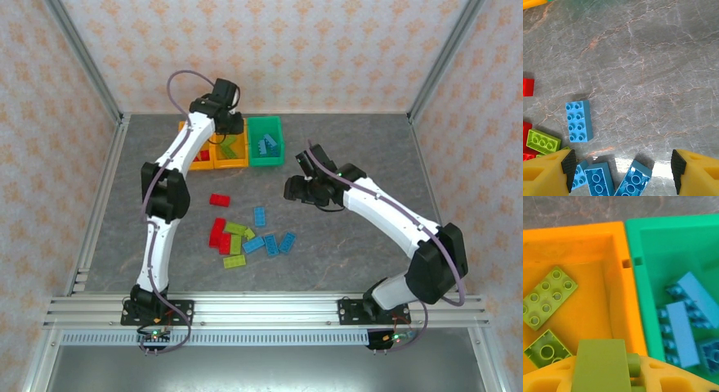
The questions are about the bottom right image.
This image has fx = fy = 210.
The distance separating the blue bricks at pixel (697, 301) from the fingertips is 15.0 centimetres.
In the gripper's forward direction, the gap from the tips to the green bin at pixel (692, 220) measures 11.1 centimetres.
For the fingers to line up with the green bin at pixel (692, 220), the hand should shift 7.0 centimetres to the right.
